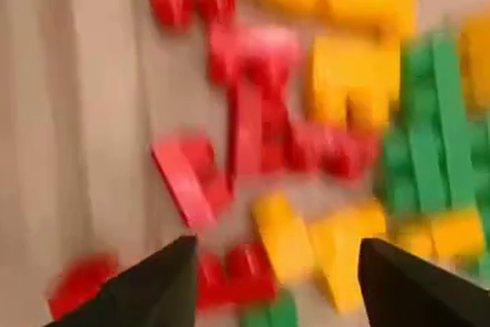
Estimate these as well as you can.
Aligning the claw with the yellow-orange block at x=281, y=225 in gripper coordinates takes 0.7 inches right and 3.3 inches down.
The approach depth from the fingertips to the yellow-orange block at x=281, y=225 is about 7.1 inches.
